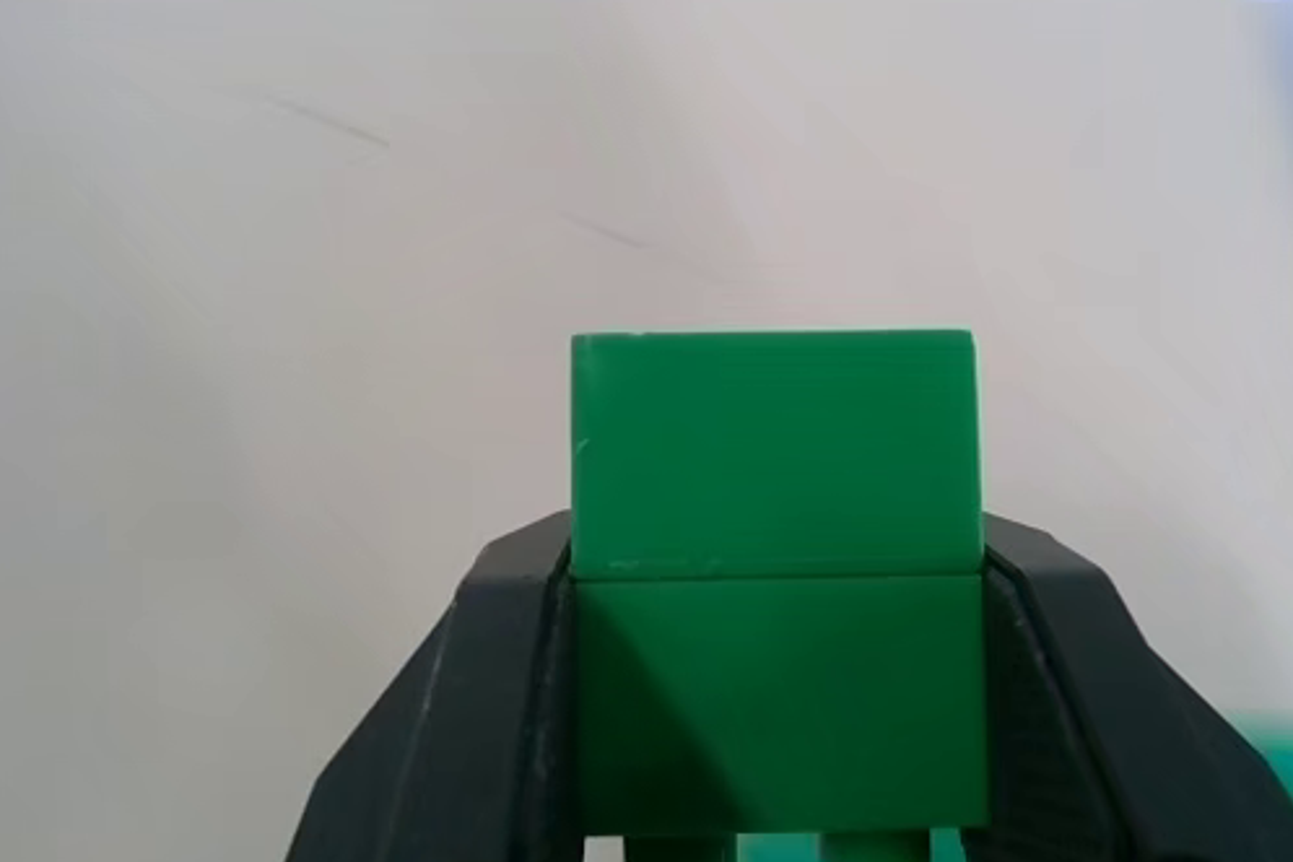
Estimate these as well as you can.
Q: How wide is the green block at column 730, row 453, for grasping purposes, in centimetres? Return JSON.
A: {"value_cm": 1.9}
